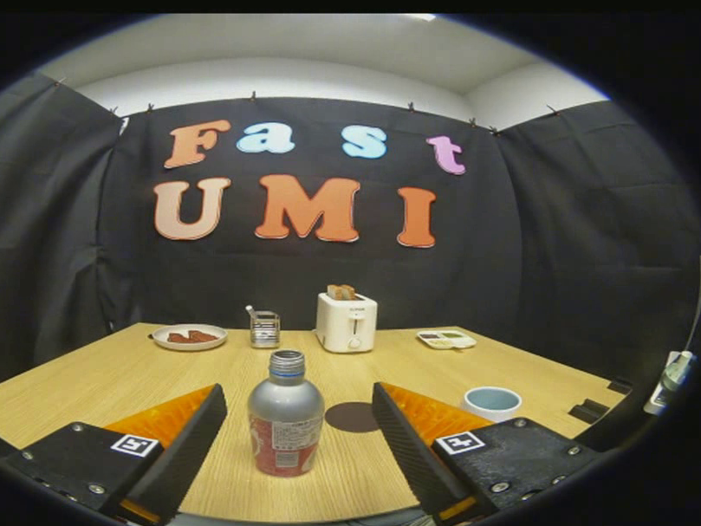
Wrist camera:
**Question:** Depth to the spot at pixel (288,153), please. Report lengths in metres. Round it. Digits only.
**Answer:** 0.87

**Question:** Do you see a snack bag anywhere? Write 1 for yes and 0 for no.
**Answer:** 0

